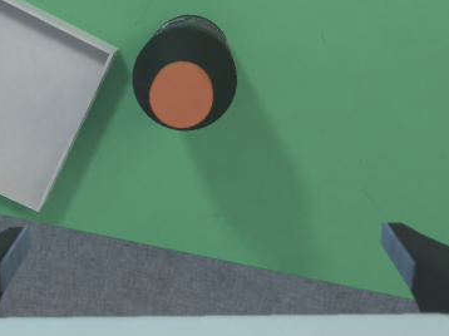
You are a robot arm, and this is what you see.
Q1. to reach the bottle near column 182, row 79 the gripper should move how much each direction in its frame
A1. 0.010 meters to the left, then 0.028 meters up, then 0.094 meters forward

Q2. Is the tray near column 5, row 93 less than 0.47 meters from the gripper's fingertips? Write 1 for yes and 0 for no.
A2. 1

